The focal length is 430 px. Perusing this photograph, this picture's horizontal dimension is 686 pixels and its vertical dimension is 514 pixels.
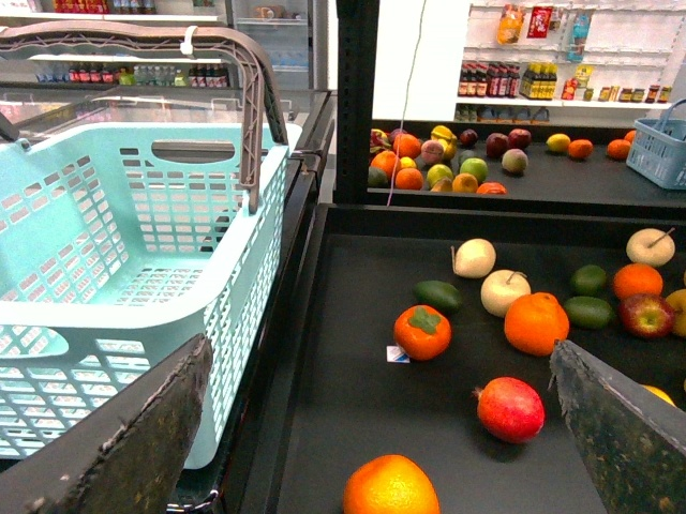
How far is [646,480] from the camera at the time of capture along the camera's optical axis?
0.074m

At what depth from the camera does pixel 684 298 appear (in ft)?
2.390

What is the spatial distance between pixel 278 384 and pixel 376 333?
24.4 centimetres

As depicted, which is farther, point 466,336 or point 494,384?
point 466,336

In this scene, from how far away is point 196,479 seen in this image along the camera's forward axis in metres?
0.338

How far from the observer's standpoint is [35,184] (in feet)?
1.424

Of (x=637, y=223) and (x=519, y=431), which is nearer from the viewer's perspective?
(x=519, y=431)

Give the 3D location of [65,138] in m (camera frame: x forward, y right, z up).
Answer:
(0.477, -0.312, 0.138)

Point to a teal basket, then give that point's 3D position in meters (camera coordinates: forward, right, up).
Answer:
(128, 268), at (0.571, -0.287, -0.009)

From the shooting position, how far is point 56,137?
1.564 feet

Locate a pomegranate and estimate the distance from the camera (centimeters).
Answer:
(510, 408), 52.1 centimeters

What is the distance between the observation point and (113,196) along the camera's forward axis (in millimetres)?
541

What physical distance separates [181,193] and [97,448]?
0.519 metres

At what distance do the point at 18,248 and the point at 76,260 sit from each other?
0.076 m

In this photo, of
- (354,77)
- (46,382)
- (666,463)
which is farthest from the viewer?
(354,77)

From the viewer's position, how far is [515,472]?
1.688 feet

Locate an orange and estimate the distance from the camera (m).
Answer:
[390, 488], 0.427 m

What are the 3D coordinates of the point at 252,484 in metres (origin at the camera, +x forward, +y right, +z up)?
(0.409, -0.086, -0.215)

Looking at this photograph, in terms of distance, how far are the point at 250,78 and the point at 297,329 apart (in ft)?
1.277

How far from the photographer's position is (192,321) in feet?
0.725
